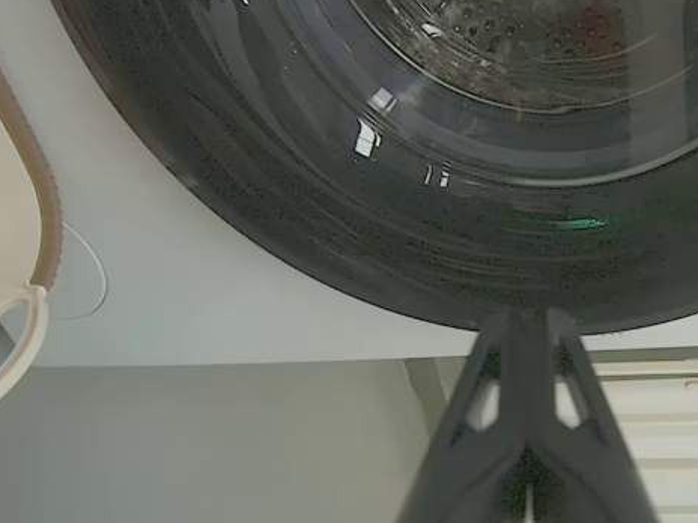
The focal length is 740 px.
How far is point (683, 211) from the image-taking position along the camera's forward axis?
0.403 meters

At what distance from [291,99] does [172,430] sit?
559 millimetres

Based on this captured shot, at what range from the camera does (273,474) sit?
1.110 metres

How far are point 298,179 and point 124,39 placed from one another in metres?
0.113

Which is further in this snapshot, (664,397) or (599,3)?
(664,397)

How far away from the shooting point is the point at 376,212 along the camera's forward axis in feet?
1.494

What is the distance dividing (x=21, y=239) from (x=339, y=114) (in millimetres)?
225

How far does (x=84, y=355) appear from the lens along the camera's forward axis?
0.648m

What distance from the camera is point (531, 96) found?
1.438ft

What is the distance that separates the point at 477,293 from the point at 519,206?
63 millimetres

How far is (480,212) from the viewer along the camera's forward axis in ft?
1.459

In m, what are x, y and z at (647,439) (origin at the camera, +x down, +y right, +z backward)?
(0.506, 0.818, -1.928)

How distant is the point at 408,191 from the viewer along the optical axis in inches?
17.75

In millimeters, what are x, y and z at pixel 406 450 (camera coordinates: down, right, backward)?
(431, 134, -1696)

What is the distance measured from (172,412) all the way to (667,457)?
5.168 feet

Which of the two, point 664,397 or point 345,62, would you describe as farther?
point 664,397

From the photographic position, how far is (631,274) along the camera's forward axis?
1.403ft

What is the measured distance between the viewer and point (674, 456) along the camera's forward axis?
77.27 inches

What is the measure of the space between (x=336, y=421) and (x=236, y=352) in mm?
771

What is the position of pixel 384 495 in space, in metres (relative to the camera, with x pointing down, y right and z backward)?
(0.481, 0.076, -1.543)

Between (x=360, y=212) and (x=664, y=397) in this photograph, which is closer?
(x=360, y=212)
